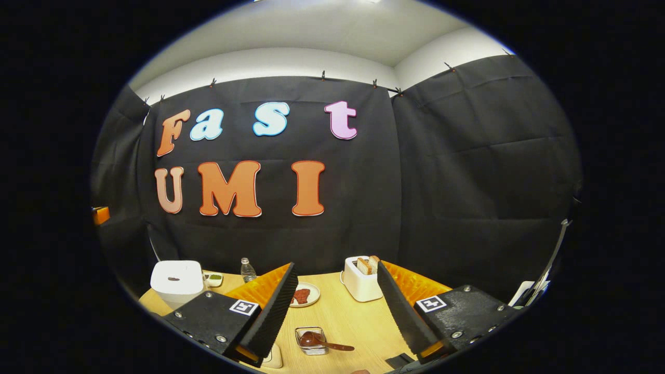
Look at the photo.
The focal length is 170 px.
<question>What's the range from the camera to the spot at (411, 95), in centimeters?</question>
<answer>86.2</answer>
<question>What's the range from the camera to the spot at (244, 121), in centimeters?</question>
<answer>70.2</answer>
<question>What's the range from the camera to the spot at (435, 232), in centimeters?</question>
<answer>70.5</answer>
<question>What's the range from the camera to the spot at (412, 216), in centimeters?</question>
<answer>87.0</answer>
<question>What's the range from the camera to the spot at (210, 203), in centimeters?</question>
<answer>67.2</answer>
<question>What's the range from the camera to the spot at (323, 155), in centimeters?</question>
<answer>83.2</answer>
